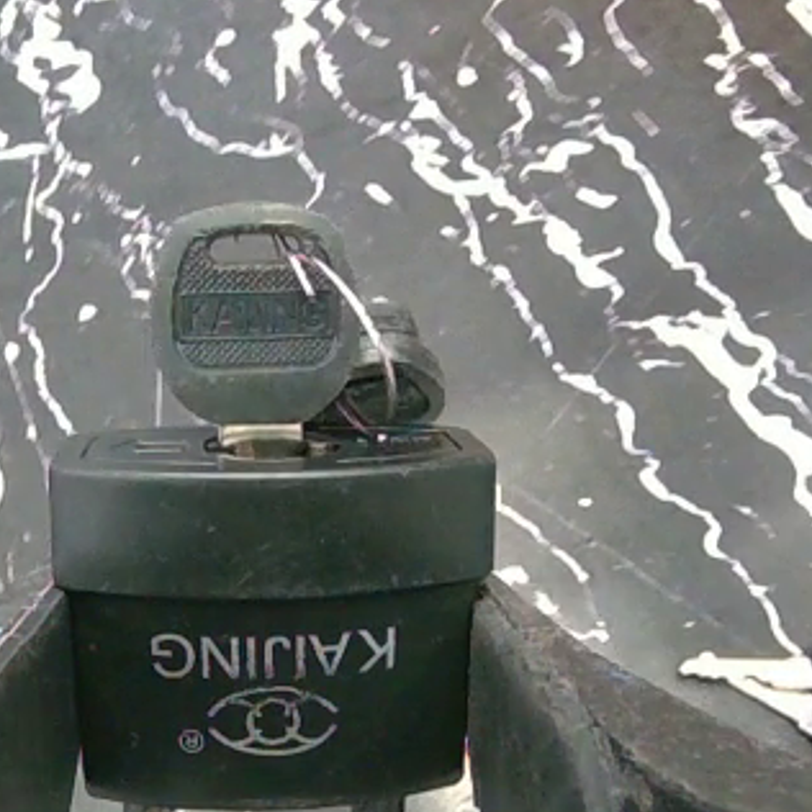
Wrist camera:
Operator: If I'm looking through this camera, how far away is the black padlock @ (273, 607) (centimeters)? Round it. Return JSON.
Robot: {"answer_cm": 12}
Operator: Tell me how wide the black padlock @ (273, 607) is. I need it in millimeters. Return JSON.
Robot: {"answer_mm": 51}
